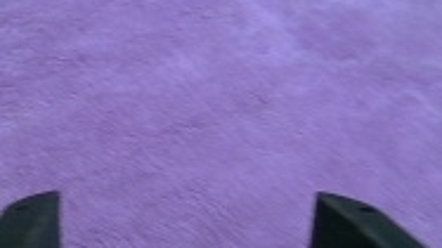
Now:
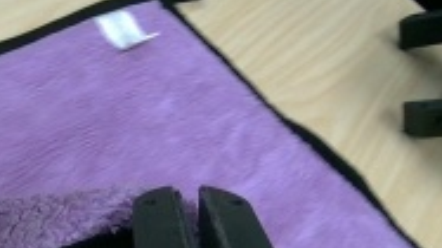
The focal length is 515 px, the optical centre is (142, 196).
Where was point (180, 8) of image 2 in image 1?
out of view
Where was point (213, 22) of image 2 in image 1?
out of view
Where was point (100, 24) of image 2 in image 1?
out of view
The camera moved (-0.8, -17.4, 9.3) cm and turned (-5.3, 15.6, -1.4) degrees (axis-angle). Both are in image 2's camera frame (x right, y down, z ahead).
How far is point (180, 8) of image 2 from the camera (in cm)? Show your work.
Same point in image 1: out of view, so can't triangulate
Depth by eye ≈ 29.8 cm
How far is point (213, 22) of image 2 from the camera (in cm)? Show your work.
Same point in image 1: out of view, so can't triangulate
Depth by eye ≈ 30.4 cm
